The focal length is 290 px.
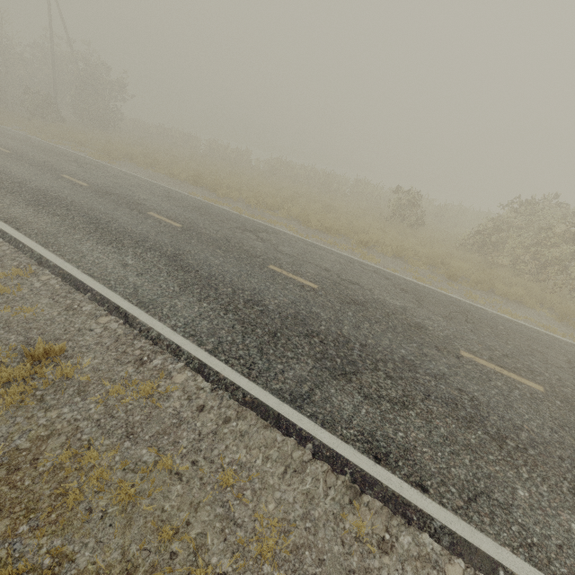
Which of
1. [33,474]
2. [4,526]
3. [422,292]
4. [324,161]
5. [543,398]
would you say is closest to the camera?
[4,526]

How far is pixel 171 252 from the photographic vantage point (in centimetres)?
753

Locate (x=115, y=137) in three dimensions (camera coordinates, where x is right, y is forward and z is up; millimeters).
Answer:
(-14465, 24172, 12577)

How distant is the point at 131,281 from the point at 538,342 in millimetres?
9948

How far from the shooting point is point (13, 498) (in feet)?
9.08

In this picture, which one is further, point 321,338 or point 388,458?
point 321,338

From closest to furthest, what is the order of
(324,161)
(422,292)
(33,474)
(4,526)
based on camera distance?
(4,526) → (33,474) → (422,292) → (324,161)

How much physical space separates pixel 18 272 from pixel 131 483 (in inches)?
206

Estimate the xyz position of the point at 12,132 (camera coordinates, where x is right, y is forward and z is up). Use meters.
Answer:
(-16.90, 17.64, 9.51)

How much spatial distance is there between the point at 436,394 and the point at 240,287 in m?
4.40

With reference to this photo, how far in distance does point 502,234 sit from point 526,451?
12.0 meters

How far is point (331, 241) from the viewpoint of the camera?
11828 millimetres

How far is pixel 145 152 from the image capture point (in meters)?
19.6

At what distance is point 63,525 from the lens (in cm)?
267

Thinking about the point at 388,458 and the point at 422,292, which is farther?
the point at 422,292

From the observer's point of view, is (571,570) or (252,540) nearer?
(252,540)

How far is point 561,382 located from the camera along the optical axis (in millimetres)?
5910

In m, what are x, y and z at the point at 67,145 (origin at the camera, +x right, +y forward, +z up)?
(-14.25, 18.66, 9.24)

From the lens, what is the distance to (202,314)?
555cm

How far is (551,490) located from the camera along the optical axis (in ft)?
12.3

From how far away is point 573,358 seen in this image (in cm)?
700
